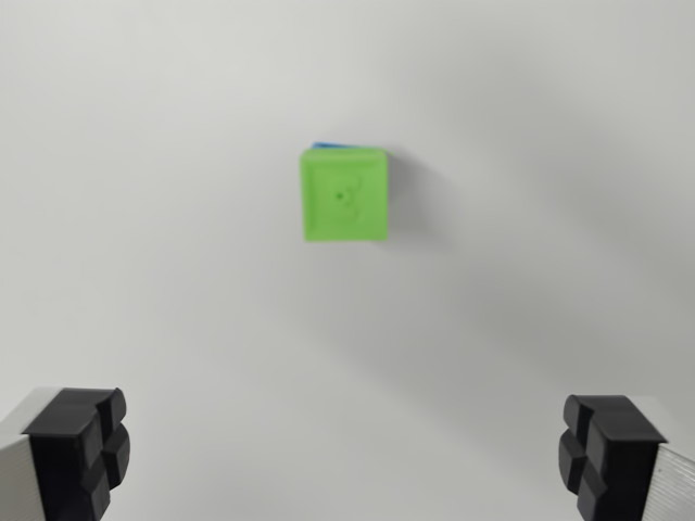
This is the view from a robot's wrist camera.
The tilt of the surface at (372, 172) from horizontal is 4 deg.
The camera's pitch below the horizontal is 74 deg.
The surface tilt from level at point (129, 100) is 0 deg.
